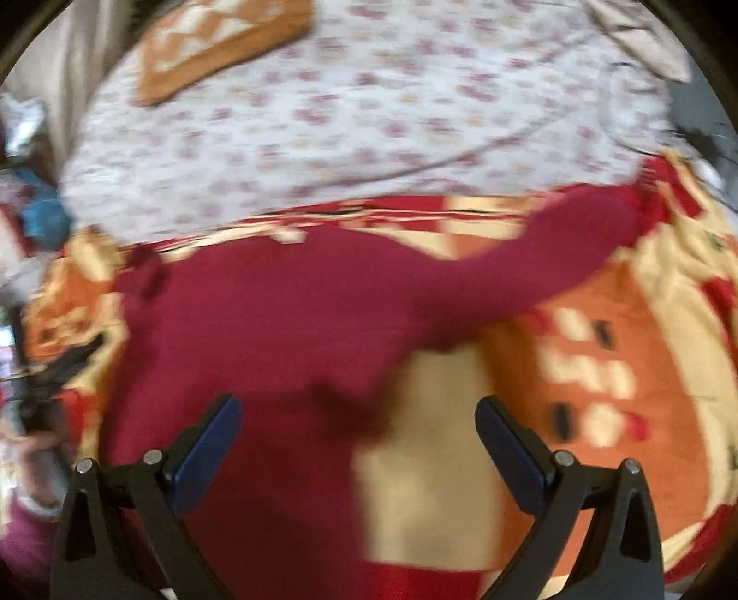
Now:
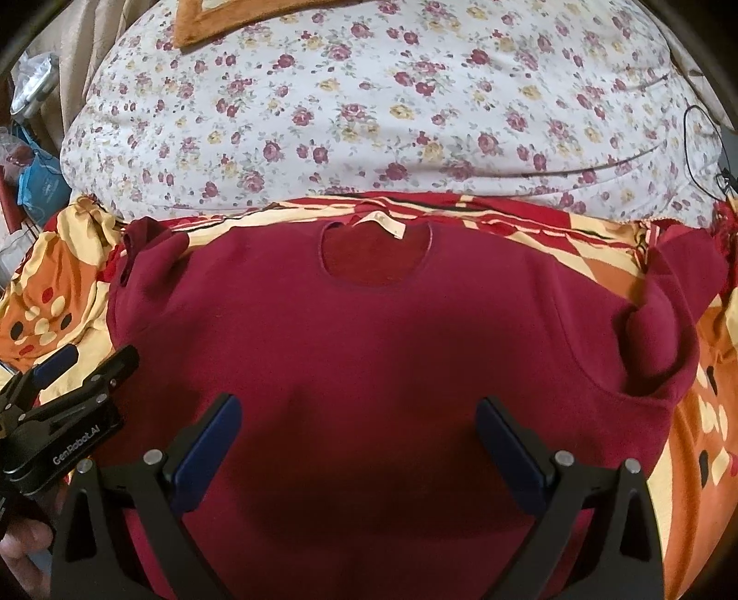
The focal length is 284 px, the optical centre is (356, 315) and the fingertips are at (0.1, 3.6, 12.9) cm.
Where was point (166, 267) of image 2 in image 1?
[155, 282]
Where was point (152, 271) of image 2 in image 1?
[145, 284]
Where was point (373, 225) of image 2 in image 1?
[283, 237]
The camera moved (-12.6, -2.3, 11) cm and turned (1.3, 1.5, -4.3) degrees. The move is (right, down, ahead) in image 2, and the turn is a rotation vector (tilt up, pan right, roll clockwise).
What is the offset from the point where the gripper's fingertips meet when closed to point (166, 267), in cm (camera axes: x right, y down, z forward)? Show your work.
Same point in image 1: (155, 282)
Lens distortion: too large to triangulate
Estimated depth ≈ 24.3 cm
Right of the camera ≈ -19.8 cm
Down from the camera ≈ -5.0 cm
From the fingertips = (right, down, depth) - fingertips = (-19.8, -5.0, 24.3) - (0.1, 3.6, 12.9) = (-19.9, -8.6, 11.4) cm
If I closed now, would that point be between the fingertips? no
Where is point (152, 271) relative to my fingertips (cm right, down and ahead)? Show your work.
Same point in image 1: (145, 284)
Lens distortion: too large to triangulate
Estimated depth ≈ 22.6 cm
Right of the camera ≈ -20.2 cm
Down from the camera ≈ -4.4 cm
From the fingertips = (right, down, depth) - fingertips = (-20.2, -4.4, 22.6) - (0.1, 3.6, 12.9) = (-20.3, -8.0, 9.7) cm
If I closed now, would that point be between the fingertips? no
